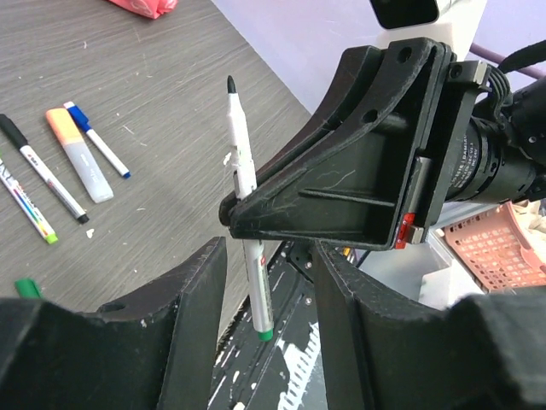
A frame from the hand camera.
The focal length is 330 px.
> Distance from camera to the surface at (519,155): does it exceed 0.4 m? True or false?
false
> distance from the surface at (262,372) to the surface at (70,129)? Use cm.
36.6 cm
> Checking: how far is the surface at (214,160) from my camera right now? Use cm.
50.8 cm
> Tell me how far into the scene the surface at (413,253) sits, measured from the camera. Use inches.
29.5 in
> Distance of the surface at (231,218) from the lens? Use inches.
5.7 in
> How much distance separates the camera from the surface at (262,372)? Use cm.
41.2 cm
